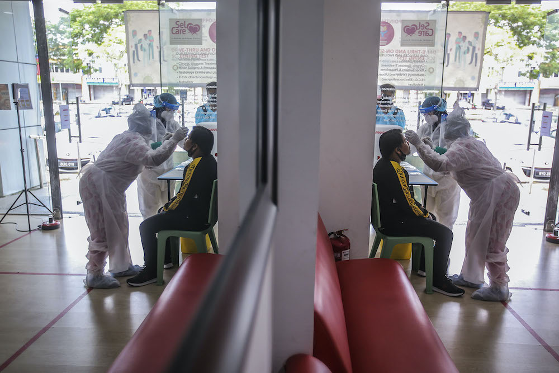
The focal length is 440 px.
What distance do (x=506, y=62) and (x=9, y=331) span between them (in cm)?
843

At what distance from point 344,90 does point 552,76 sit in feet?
12.0

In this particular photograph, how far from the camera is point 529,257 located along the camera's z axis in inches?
159

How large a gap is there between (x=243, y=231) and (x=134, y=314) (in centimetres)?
190

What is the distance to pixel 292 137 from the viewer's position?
4.57ft

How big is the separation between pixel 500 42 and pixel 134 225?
24.4 feet

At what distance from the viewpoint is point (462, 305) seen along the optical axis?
3.08 metres

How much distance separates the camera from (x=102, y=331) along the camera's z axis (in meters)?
2.22

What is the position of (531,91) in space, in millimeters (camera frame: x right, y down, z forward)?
(4017, -1513, 6973)

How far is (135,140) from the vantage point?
10.2 feet

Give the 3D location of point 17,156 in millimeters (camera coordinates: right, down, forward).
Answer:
(-3281, -378, 5488)

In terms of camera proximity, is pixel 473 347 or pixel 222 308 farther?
pixel 473 347

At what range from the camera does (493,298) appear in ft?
10.3

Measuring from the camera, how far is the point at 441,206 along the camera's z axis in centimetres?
440

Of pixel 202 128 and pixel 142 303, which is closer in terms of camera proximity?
pixel 142 303

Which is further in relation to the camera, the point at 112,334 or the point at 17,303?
the point at 17,303

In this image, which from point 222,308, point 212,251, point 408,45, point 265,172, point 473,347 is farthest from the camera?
point 408,45

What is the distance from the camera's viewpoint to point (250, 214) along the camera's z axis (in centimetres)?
81

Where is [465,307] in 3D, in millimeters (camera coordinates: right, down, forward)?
(1291, 843, 3043)

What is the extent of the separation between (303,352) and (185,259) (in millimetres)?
1004

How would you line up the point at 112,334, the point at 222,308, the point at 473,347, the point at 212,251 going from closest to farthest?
the point at 222,308 < the point at 112,334 < the point at 473,347 < the point at 212,251

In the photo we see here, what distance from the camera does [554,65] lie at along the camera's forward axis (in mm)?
5207

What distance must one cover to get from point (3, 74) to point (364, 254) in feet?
15.4
